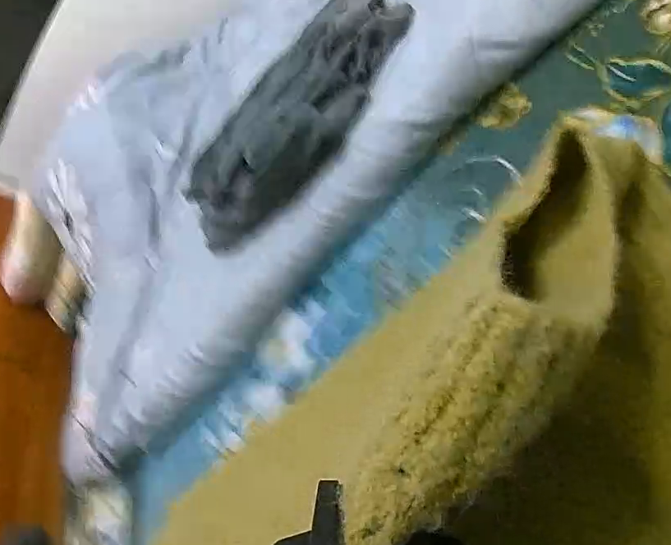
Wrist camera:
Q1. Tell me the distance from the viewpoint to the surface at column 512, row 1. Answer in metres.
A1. 0.34 m.

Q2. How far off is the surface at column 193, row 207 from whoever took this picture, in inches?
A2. 29 in.

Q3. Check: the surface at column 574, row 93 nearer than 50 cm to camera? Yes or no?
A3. Yes.

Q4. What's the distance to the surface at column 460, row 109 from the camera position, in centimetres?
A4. 38 cm.

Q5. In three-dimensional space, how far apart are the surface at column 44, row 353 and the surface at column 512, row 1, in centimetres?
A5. 139 cm.

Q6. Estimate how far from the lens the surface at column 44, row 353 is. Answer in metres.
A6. 1.25 m.

